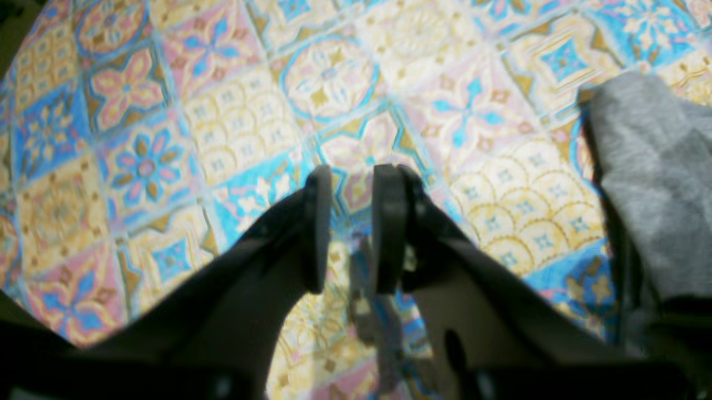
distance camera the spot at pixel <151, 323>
5.4 cm.
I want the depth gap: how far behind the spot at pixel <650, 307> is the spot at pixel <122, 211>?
6.4 cm.
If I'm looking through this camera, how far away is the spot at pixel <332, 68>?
26.9 cm.
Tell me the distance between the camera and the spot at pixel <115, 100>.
29.0 cm.
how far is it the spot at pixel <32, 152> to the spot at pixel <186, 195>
17.8 cm.
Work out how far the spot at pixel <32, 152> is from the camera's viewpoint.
28.7 cm.
